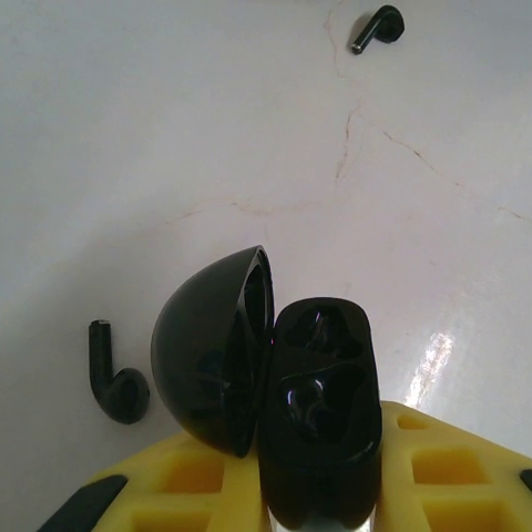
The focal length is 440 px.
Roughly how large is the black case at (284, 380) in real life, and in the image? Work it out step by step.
True size ≈ 4.5 cm
Endpoints: (185, 283), (379, 473)
Size in pixels = sqrt((379 - 185)^2 + (473 - 283)^2) = 272 px
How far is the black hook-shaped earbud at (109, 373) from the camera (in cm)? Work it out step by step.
True size ≈ 2.9 cm
Endpoints: (88, 340), (140, 419)
Size in pixels = sqrt((140 - 88)^2 + (419 - 340)^2) = 95 px
Depth = focal length * true size / size in pixels = 440 * 2.9 / 95 = 13.4 cm
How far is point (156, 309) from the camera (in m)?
0.14
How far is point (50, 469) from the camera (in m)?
0.12
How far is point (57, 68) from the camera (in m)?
0.16
